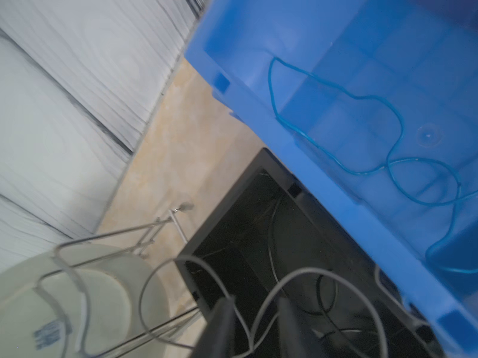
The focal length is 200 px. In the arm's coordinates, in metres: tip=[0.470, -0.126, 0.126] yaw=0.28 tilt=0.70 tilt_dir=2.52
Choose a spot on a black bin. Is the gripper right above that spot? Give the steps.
Black bin: pixel (236, 216)
Going straight down, the gripper lands at: (303, 253)
Error right in the picture ≈ -0.042 m
Error up in the picture ≈ 0.034 m
Picture right, in the arm's axes = (cos(yaw), sin(yaw)) = (cos(0.28), sin(0.28)) = (0.961, 0.276)
Picture up, in the arm's axes = (-sin(yaw), cos(yaw)) = (-0.276, 0.961)
Move = error right · picture right + error up · picture up = -0.042 · (0.961, 0.276) + 0.034 · (-0.276, 0.961) = (-0.050, 0.021) m
Goal = tip + move = (0.470, -0.126) + (-0.050, 0.021) = (0.420, -0.105) m
Distance to move = √((-0.050)² + 0.021²) = 0.054 m
Lined up (within 0.02 m)? 0.054 ≥ 0.02, so no
